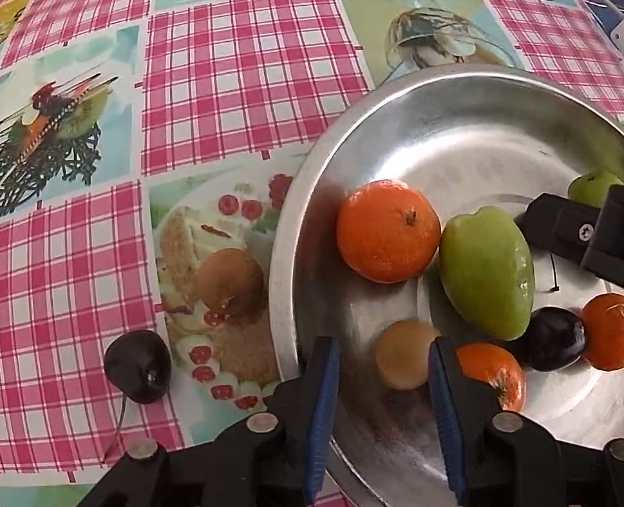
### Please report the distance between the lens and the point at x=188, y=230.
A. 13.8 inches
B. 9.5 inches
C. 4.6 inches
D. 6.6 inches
D. 6.6 inches

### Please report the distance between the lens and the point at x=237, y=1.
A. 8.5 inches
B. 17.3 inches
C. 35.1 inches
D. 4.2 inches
A. 8.5 inches

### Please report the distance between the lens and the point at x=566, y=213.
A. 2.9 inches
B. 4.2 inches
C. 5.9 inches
C. 5.9 inches

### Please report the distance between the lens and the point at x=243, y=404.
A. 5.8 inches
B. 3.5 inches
A. 5.8 inches

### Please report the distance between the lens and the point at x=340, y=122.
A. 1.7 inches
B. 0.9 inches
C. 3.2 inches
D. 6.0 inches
D. 6.0 inches

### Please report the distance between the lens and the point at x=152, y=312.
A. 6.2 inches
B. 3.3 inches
A. 6.2 inches

